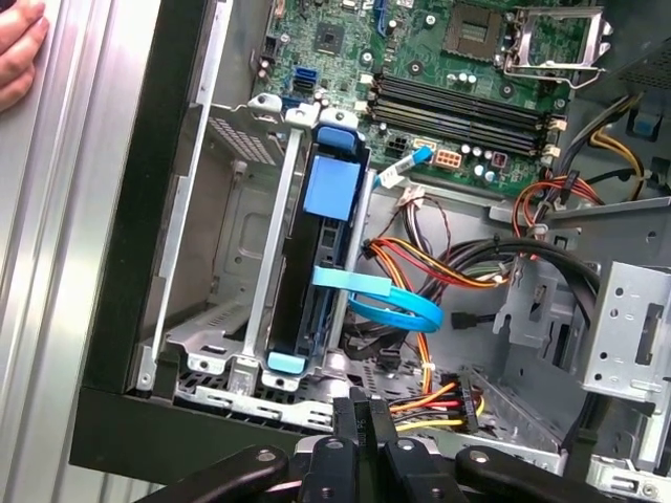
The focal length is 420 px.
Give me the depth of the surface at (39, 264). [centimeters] Approx. 34.5 centimeters
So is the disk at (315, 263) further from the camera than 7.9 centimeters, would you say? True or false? True
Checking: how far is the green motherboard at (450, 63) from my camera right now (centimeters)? Approx. 32.5 centimeters
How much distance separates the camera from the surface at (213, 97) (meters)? Approx. 0.179 meters
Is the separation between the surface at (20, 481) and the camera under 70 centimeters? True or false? True
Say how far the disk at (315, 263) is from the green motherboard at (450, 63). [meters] Approx. 0.227 meters
